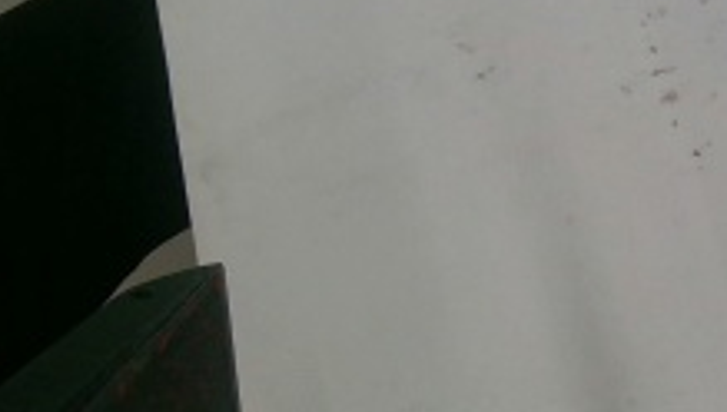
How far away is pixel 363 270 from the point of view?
266 millimetres

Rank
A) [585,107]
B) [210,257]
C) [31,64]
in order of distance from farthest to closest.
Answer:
[31,64]
[210,257]
[585,107]

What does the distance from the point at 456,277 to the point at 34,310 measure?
315 millimetres

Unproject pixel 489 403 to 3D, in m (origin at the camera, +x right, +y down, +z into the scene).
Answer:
(0.044, 0.068, 0.241)

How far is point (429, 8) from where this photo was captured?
282mm

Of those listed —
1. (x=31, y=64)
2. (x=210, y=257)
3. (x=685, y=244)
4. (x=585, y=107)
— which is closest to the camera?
(x=685, y=244)

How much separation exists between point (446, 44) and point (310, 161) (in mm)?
68

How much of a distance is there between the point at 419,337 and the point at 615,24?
0.443ft

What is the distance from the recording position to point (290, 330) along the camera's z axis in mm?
270

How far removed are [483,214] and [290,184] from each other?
0.07 m

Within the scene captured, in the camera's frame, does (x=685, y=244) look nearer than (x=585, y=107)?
Yes

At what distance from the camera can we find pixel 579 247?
0.801 ft

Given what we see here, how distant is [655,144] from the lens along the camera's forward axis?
244mm

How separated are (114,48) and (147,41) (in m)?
0.02

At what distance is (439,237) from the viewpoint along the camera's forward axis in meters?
0.26

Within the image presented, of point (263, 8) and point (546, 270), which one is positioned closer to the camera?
point (546, 270)

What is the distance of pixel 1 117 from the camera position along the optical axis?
474 millimetres

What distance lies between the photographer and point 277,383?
10.50 inches

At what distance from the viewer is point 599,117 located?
253mm

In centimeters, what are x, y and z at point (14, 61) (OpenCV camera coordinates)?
(-20.4, -8.5, 47.9)

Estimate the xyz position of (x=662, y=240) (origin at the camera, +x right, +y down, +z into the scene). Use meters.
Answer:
(0.103, 0.012, 0.236)

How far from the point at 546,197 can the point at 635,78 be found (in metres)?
0.06
